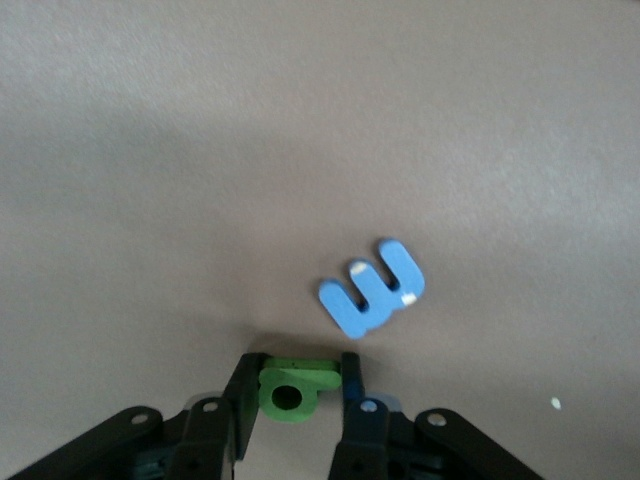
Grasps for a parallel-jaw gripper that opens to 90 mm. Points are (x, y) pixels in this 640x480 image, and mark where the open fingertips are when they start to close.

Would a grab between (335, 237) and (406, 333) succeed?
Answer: Yes

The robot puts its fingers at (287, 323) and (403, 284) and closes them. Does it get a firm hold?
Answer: No

